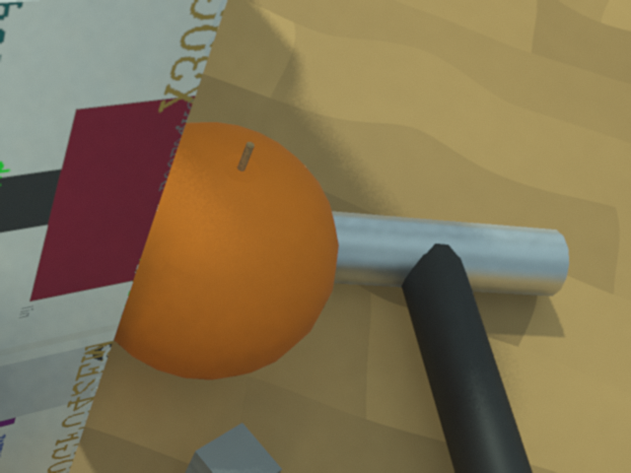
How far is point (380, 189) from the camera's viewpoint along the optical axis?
1.612ft

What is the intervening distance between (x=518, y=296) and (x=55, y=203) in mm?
263

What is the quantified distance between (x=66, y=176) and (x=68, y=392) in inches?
3.51

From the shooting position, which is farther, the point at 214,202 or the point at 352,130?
the point at 352,130

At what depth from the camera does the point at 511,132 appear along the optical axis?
1.790 ft

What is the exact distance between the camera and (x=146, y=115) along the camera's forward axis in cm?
24.4

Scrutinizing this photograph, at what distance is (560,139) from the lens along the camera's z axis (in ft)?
1.819

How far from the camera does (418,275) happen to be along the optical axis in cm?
43.7

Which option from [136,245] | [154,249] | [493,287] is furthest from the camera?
[493,287]

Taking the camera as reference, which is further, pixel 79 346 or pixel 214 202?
pixel 214 202

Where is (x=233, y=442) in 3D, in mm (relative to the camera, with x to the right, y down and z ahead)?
(-25, 63, 364)

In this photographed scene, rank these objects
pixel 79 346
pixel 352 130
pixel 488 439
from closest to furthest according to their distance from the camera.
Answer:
pixel 79 346, pixel 488 439, pixel 352 130

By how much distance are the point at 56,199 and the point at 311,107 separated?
26.9 centimetres

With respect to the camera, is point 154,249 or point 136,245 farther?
point 154,249

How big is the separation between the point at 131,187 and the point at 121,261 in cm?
2.7

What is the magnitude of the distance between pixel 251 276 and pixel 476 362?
0.101 metres

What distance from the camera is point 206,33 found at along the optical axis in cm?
23.4

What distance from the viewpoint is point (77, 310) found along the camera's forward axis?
0.946 feet

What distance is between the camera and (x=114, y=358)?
39.4 centimetres

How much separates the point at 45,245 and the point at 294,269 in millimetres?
109

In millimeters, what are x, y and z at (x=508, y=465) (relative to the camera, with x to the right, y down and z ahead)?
(62, 74, 385)

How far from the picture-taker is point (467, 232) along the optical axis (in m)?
0.451

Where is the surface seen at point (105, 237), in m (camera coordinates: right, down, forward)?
(-0.048, 0.000, 0.270)
